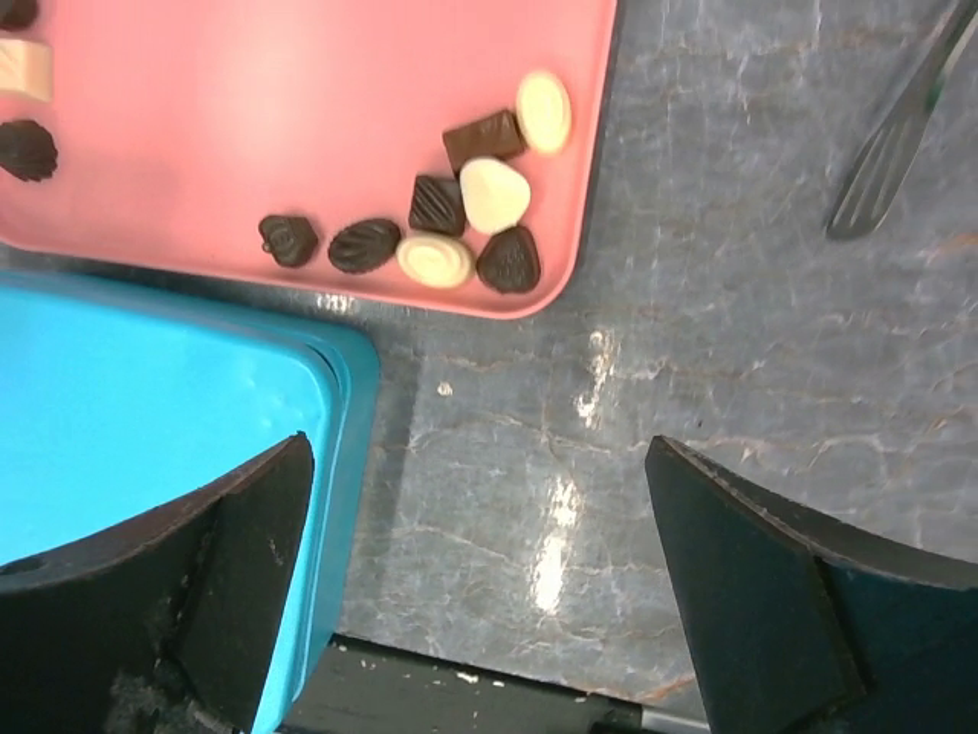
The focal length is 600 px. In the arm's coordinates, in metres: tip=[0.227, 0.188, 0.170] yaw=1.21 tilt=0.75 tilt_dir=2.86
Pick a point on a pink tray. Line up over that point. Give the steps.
Pink tray: at (202, 118)
Spot straight below the gripper: (505, 373)
Offset right in the image ≈ -0.149 m
Offset up in the image ≈ 0.129 m
Image right, in the arm's axes = (cos(yaw), sin(yaw)) = (cos(1.21), sin(1.21)) = (0.353, 0.936)
Image up, in the arm's axes = (-sin(yaw), cos(yaw)) = (-0.936, 0.353)
Move = offset right × image right + offset up × image up = -0.149 × (0.353, 0.936) + 0.129 × (-0.936, 0.353) = (-0.173, -0.094) m
Goal = tip + move = (0.227, 0.188) + (-0.173, -0.094) = (0.054, 0.094) m
Length of the move = √((-0.173)² + (-0.094)²) = 0.197 m
Lined up already (within 0.02 m)? 0.197 ≥ 0.02, so no
